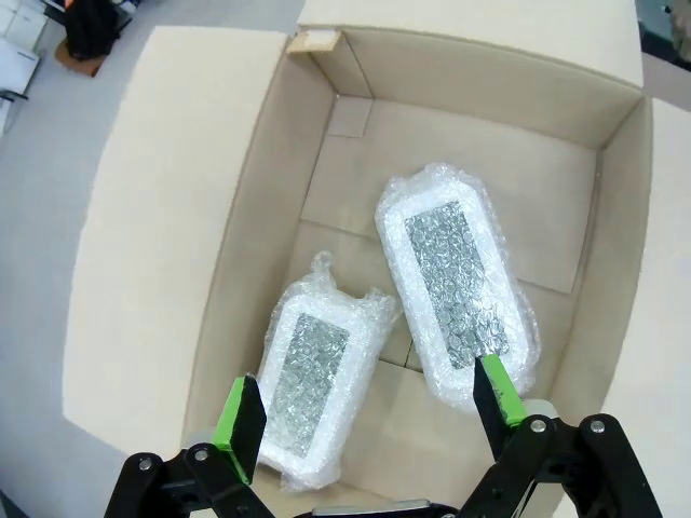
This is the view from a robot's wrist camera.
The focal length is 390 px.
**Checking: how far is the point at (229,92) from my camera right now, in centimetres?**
24.6 cm

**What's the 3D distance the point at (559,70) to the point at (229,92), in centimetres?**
22.1 cm

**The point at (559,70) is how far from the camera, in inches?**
7.8 in

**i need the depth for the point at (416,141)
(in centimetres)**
31.9 cm

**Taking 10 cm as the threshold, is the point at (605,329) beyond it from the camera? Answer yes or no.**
Yes

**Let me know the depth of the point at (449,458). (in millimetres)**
291 mm

